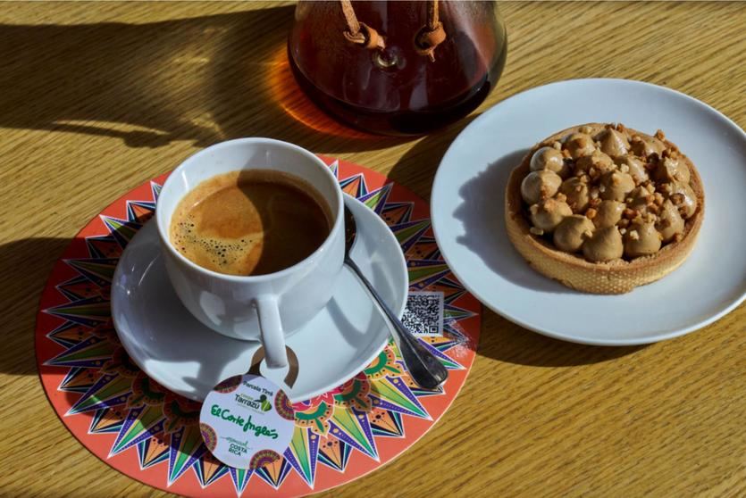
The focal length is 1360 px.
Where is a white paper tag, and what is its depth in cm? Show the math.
Pixel: (247, 421)
Edges: (200, 411), (292, 431)
Apparent size = √((292 - 200)² + (431 - 411)²) = 94 px
Physical size ≈ 4.5 cm
Depth = focal length · physical size / apparent size = 1360 · 4.5 / 94 = 65.1 cm
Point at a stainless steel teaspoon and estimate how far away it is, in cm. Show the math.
Pixel: (400, 333)
Edges: (345, 206), (436, 388)
Apparent size = √((436 - 345)² + (388 - 206)²) = 203 px
Physical size ≈ 10.0 cm
Depth = focal length · physical size / apparent size = 1360 · 10.0 / 203 = 67.0 cm
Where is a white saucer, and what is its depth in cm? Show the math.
Pixel: (227, 356)
Edges: (117, 332), (404, 305)
Apparent size = √((404 - 117)² + (332 - 305)²) = 288 px
Physical size ≈ 14.4 cm
Depth = focal length · physical size / apparent size = 1360 · 14.4 / 288 = 68.0 cm
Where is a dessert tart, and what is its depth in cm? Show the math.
Pixel: (605, 207)
Edges: (505, 211), (703, 207)
Apparent size = √((703 - 505)² + (211 - 207)²) = 198 px
Physical size ≈ 10.1 cm
Depth = focal length · physical size / apparent size = 1360 · 10.1 / 198 = 69.4 cm
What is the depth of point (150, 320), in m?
0.684
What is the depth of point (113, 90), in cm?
80.9
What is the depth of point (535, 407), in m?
0.677
